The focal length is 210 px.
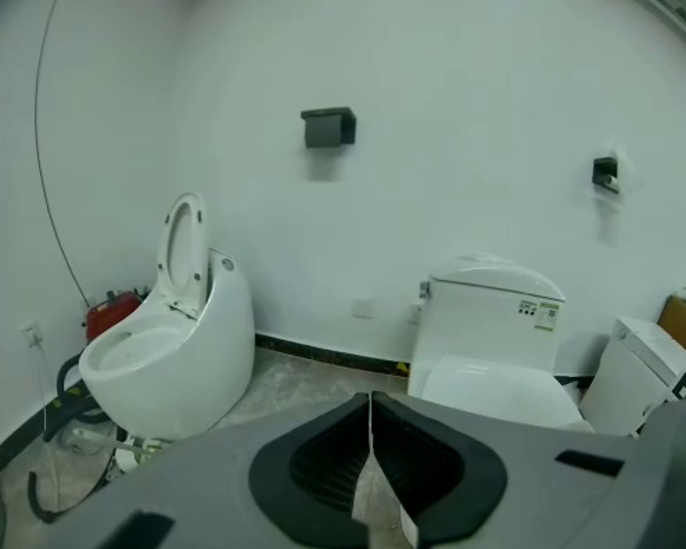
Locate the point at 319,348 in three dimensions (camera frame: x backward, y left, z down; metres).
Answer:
(-1.011, 0.122, 0.371)

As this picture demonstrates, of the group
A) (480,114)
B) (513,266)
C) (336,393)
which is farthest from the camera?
(336,393)

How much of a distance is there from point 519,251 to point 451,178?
38.2 cm

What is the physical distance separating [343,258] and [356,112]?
0.56 metres

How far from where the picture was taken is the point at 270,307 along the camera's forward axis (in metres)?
1.03

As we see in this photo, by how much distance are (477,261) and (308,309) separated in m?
0.74

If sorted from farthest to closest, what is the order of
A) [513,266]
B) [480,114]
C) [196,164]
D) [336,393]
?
[196,164], [336,393], [480,114], [513,266]

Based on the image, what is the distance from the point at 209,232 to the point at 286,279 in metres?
0.50

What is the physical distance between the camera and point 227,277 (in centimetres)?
67.2

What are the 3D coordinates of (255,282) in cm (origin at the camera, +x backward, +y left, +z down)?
(-101.0, 43.4, 3.5)

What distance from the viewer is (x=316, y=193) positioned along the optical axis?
31.70 inches

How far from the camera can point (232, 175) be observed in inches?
34.78

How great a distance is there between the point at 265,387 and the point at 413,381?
69.9 centimetres

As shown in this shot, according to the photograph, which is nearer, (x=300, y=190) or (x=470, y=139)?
(x=470, y=139)

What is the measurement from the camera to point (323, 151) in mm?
751

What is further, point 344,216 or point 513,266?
point 344,216

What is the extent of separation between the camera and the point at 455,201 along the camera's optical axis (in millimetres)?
670

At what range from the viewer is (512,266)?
0.42 metres

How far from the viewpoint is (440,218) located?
0.70 metres

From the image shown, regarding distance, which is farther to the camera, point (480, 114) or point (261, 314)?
point (261, 314)

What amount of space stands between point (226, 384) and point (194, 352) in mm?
213

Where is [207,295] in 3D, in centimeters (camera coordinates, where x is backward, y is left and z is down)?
(-61.1, 43.3, 6.3)

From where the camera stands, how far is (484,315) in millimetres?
447
